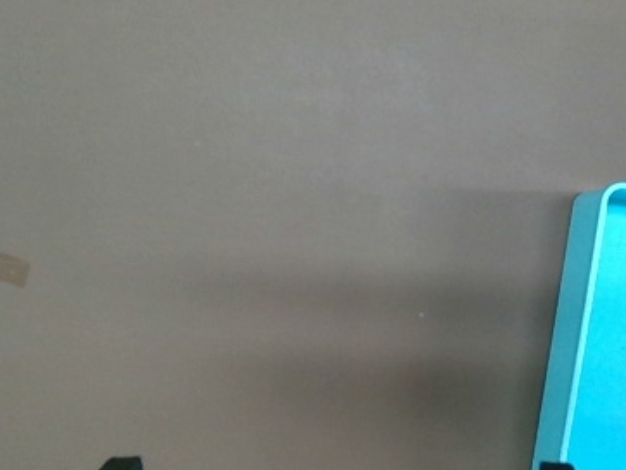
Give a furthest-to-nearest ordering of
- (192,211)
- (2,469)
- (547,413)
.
(2,469)
(192,211)
(547,413)

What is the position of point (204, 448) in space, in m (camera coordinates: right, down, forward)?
(-0.093, 0.187, 0.599)

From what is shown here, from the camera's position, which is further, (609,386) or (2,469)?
(2,469)

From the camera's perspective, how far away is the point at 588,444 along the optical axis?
56.4 cm

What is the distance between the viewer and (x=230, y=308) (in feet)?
1.921

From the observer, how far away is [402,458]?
1.910 feet

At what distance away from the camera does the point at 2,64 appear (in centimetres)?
58.7

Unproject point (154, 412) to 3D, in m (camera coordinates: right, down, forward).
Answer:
(-0.136, 0.154, 0.600)

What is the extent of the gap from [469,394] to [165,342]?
0.267m

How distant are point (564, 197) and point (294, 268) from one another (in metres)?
0.237

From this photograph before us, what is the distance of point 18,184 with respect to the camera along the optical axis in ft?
1.951

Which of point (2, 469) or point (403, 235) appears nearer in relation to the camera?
point (403, 235)

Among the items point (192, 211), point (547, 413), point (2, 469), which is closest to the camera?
point (547, 413)

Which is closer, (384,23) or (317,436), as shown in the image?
(384,23)

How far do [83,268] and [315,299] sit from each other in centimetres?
19.9

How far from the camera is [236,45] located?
56.6cm

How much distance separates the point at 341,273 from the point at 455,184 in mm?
123

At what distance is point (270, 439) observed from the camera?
0.592 meters

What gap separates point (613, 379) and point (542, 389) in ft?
0.206

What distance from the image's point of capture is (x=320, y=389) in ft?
1.915

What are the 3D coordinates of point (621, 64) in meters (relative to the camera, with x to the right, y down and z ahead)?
(0.258, -0.143, 0.534)

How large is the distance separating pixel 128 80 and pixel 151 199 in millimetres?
101

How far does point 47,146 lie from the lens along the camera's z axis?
589mm
